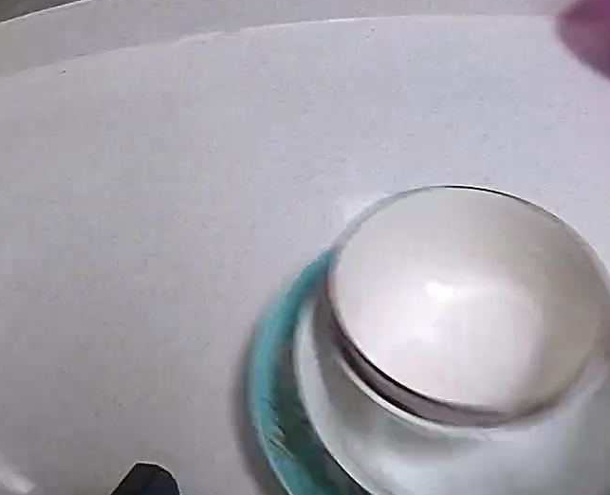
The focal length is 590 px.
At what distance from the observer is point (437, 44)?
0.639 metres

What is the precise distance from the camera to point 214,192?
484mm

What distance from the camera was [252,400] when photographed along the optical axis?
0.314 meters

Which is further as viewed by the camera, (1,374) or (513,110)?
(513,110)

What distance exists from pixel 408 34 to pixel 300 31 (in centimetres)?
12.4

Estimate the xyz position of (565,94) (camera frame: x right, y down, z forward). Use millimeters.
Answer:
(268, -169, 573)

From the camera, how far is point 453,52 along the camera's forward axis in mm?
627

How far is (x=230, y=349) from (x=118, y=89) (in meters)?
0.354

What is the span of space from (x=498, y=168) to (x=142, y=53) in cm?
41.6

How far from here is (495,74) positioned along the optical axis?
0.596m

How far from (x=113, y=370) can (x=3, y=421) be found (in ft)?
0.277

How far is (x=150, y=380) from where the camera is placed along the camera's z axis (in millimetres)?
363

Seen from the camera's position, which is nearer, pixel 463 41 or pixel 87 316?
pixel 87 316

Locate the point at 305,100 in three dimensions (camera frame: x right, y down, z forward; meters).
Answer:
(-0.002, -0.141, 0.563)

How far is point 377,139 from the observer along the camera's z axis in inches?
20.48

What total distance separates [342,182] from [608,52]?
427mm

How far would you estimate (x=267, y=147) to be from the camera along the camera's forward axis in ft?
1.700

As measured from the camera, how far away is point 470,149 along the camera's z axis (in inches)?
20.03

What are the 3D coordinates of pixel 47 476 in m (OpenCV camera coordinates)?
(-0.160, 0.129, 0.315)

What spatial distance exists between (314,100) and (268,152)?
85 millimetres
